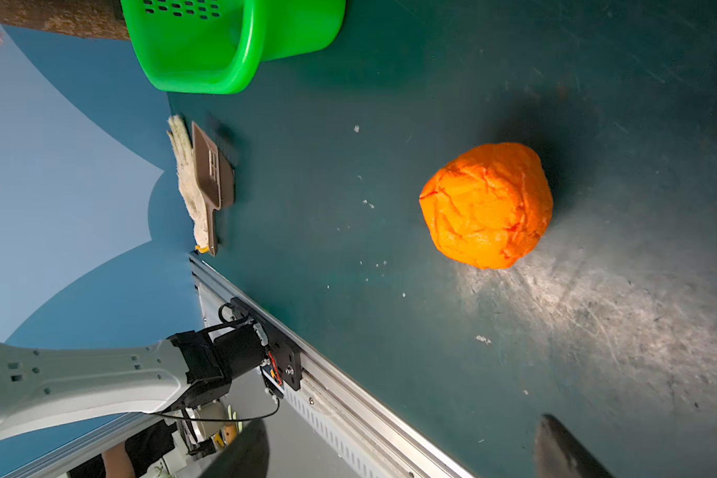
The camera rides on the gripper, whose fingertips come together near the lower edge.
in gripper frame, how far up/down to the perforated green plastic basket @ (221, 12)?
up by 12.9 centimeters

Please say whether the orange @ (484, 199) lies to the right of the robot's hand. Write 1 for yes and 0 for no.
1

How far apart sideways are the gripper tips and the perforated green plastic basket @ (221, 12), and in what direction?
left by 18.7 centimeters

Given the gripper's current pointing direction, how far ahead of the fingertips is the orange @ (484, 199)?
about 9.7 centimeters

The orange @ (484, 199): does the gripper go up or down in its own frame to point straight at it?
up

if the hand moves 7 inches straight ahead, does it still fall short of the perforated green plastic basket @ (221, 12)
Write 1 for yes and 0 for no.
1

